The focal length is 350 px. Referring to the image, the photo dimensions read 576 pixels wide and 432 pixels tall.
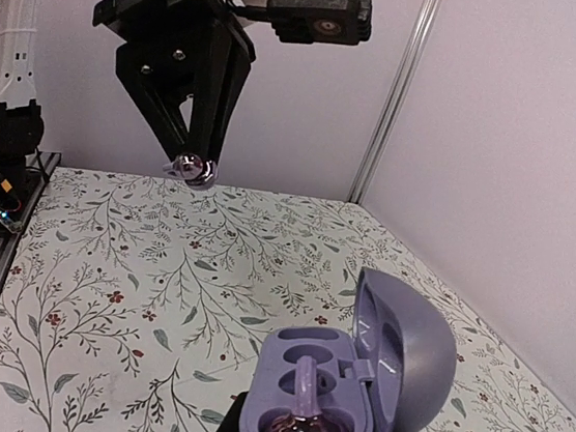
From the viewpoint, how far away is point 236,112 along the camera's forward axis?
0.726 m

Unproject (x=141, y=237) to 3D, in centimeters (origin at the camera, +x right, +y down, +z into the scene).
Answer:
(-20.5, 3.0, 46.6)

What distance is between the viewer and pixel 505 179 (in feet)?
1.857

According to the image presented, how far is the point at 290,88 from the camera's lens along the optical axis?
742 mm

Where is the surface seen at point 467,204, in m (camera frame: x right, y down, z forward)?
(0.355, -0.024, 0.636)

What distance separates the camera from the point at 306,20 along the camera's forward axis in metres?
0.166

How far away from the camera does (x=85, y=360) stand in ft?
0.874

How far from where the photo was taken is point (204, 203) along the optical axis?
0.625 m

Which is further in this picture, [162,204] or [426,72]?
[426,72]

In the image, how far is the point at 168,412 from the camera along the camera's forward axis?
9.96 inches

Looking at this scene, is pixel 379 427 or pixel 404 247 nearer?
pixel 379 427

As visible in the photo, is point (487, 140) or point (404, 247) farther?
point (404, 247)

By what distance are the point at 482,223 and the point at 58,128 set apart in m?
0.851

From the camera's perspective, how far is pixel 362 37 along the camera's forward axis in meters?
0.169

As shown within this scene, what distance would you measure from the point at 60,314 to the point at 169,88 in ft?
0.854

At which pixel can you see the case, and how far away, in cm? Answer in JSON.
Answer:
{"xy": [315, 393], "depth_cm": 6.7}

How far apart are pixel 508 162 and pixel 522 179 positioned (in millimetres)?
47

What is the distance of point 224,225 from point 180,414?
1.163ft
